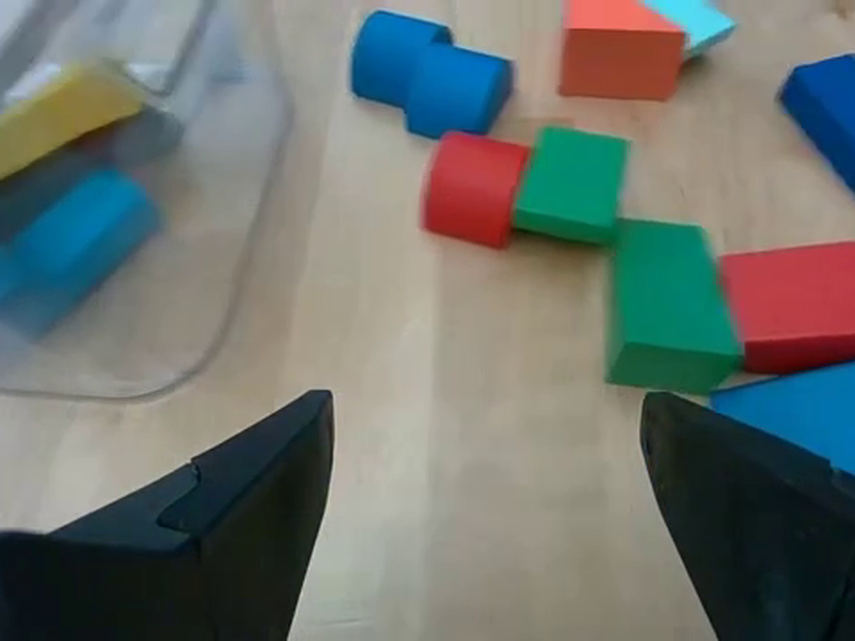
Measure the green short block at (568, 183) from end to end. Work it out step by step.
Real span ≈ 2.9 cm
Edges: (524, 175), (619, 193)
Apparent span = sqrt((619 - 524)^2 + (193 - 175)^2) = 97 px
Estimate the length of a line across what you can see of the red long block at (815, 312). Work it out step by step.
Real span ≈ 3.2 cm
Edges: (802, 247), (826, 364)
Apparent span = sqrt((826 - 802)^2 + (364 - 247)^2) = 119 px
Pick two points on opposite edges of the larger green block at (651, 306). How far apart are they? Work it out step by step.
Real span ≈ 3.1 cm
Edges: (611, 304), (727, 310)
Apparent span = sqrt((727 - 611)^2 + (310 - 304)^2) = 116 px
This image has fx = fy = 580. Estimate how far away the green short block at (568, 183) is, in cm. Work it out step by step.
Depth = focal length * real span / apparent span = 580 * 2.9 / 97 = 17.3 cm
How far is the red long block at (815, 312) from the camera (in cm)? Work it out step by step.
Depth = focal length * real span / apparent span = 580 * 3.2 / 119 = 15.6 cm
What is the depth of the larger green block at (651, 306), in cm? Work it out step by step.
Depth = focal length * real span / apparent span = 580 * 3.1 / 116 = 15.5 cm
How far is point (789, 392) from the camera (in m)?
0.152
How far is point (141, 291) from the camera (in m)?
0.193
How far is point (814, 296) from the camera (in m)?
0.151
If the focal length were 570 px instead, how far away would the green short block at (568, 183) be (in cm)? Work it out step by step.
Depth = focal length * real span / apparent span = 570 * 2.9 / 97 = 17.0 cm
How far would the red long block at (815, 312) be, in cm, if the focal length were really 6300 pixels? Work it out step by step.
Depth = focal length * real span / apparent span = 6300 * 3.2 / 119 = 169.4 cm
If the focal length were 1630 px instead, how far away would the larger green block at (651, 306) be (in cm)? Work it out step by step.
Depth = focal length * real span / apparent span = 1630 * 3.1 / 116 = 43.6 cm
